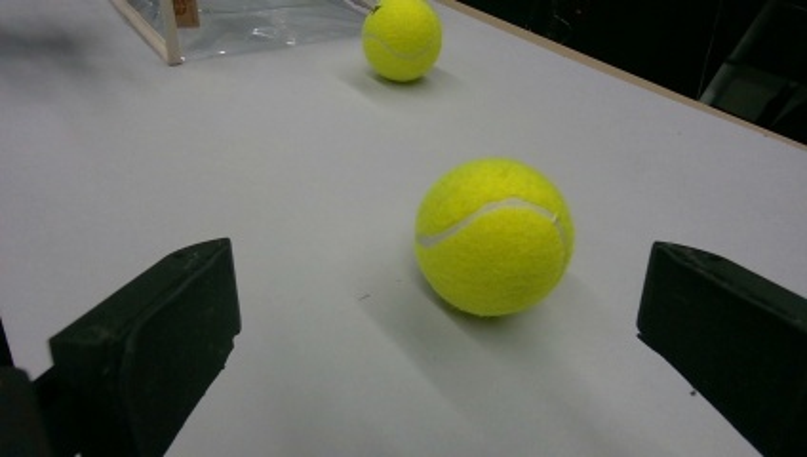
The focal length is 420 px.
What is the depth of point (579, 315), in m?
0.194
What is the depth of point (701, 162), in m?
0.311
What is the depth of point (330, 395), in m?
0.154
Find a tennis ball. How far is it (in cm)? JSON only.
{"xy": [493, 229], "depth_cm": 14.7}
